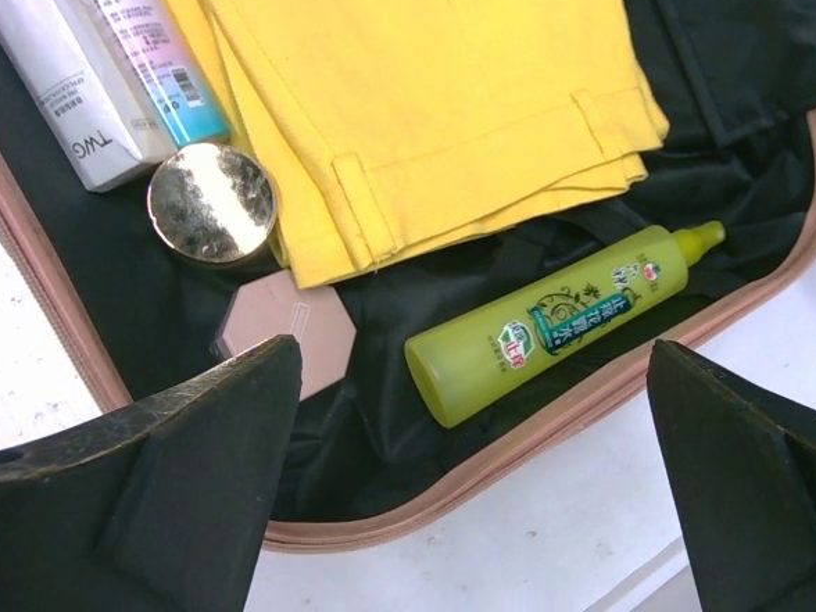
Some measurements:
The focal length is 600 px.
Query: how far do I still have to push forward to be even with the bottle seen at (483,351)
Measure in metres. Digits only.
Result: 0.081
Query: Sideways distance, fingertips to the bottle seen at (483,351)? Measure in metres. Digits only. Positive means right.
Result: 0.002
